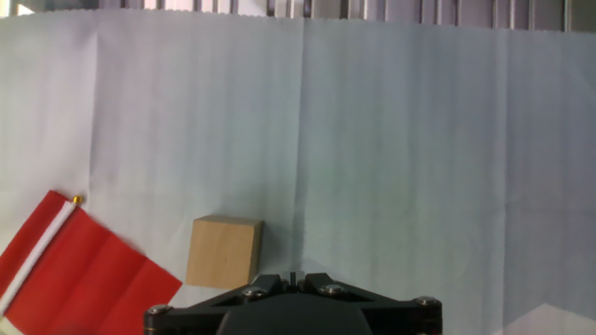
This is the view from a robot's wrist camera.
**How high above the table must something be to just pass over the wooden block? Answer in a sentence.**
Measured up from the table, the highest point of the wooden block is at 60 mm.

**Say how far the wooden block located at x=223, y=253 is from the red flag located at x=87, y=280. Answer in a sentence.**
A straight line from the wooden block located at x=223, y=253 to the red flag located at x=87, y=280 would be 169 mm long.

